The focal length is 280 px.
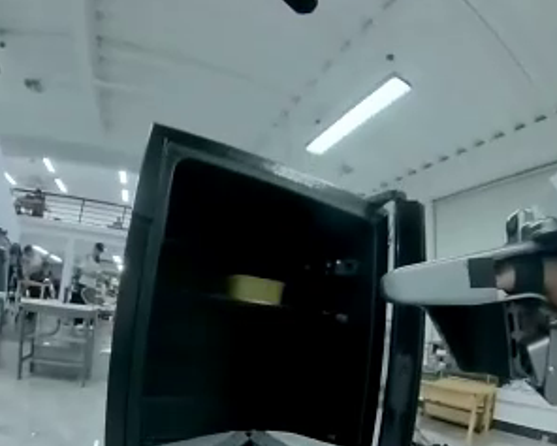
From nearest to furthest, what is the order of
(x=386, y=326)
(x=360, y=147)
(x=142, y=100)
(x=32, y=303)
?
(x=386, y=326)
(x=32, y=303)
(x=142, y=100)
(x=360, y=147)

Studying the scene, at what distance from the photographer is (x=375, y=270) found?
43.3 cm

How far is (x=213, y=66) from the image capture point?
97.31 inches

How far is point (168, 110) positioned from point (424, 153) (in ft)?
9.87

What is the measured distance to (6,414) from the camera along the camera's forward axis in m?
1.11

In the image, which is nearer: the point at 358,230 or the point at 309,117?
the point at 358,230

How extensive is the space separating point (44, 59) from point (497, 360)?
347.2 centimetres

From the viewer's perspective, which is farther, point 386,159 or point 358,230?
point 386,159

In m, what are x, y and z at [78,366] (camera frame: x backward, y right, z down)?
(-2.264, -2.093, 1.416)

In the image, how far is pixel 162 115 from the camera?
10.160ft

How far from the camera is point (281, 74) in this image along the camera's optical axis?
252.9 centimetres

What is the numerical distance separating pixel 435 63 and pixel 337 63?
0.80 m

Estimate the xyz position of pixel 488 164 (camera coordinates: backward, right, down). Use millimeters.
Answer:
(-2939, 2359, -745)

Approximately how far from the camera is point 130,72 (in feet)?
8.07

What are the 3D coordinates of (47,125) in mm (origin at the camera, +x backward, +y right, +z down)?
(-2922, -2801, -1375)

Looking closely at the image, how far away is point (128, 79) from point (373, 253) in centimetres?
303.9

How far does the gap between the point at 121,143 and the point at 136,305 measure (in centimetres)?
380.0

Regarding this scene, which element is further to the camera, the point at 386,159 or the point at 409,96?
the point at 386,159

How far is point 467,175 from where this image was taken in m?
3.16

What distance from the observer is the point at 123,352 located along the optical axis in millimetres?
236

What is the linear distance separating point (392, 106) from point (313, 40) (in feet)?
3.46

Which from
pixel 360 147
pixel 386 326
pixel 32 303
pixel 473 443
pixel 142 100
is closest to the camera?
pixel 386 326

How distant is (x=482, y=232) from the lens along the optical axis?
303.3cm
